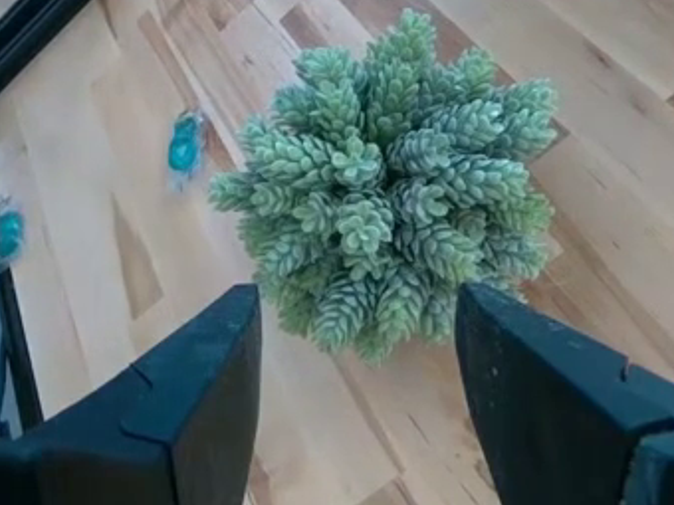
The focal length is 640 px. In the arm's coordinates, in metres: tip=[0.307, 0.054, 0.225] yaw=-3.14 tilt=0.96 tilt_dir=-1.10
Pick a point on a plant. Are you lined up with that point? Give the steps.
Plant: at (395, 210)
Going straight down, the gripper lands at: (610, 439)
Error right in the image ≈ -0.044 m
Error up in the image ≈ 0.077 m
Image right, in the arm's axes = (cos(yaw), sin(yaw)) = (cos(-3.14), sin(-3.14)) = (-1.000, -0.002)
Image up, in the arm's axes = (-sin(yaw), cos(yaw)) = (0.002, -1.000)
Move = error right * image right + error up * image up = -0.044 * (-1.000, -0.002) + 0.077 * (0.002, -1.000) = (0.044, -0.077) m
Target = tip + move = (0.307, 0.054) + (0.044, -0.077) = (0.351, -0.023) m
Distance to move = sqrt(0.044^2 + (-0.077)^2) = 0.089 m
Lined up (within 0.02 m)? 0.089 >= 0.02, so no
